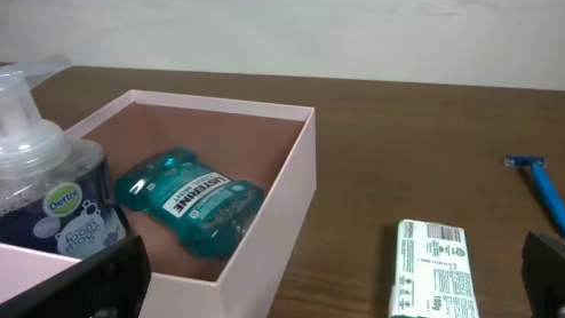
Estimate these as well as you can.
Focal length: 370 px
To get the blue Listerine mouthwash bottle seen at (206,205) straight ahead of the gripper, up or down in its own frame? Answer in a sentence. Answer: In the tool frame, pointing straight at the blue Listerine mouthwash bottle seen at (206,205) requires the gripper to move down.
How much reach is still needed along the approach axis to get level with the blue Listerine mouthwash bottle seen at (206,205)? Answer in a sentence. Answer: Measured along the approach axis, the fingertips are short of the blue Listerine mouthwash bottle seen at (206,205) by 17.5 centimeters.
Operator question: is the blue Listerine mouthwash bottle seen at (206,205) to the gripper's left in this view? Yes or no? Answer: Yes.
